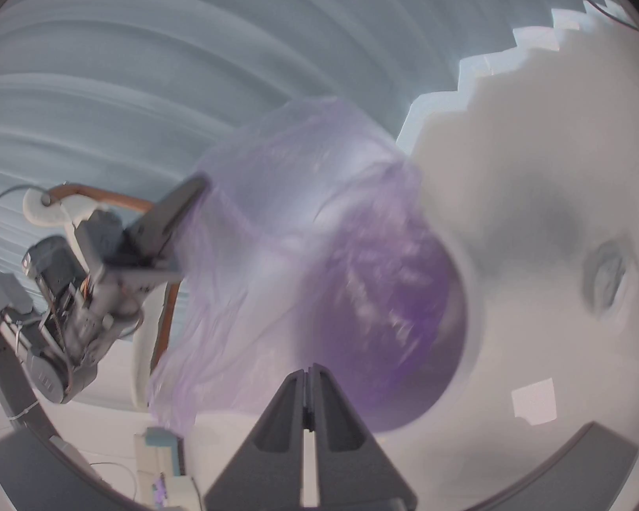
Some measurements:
farthest of the spot at (440, 148) and the spot at (487, 191): the spot at (440, 148)
farthest of the spot at (196, 190) and the spot at (491, 358): the spot at (491, 358)
farthest of the spot at (424, 155) and the spot at (473, 399): the spot at (424, 155)
Distance (the spot at (491, 358), the spot at (440, 148)): 41.3 cm
the spot at (487, 191) → the spot at (196, 190) length: 41.9 cm
range to the spot at (496, 331): 22.9 cm
dist the spot at (424, 155) to the spot at (473, 399): 47.8 cm
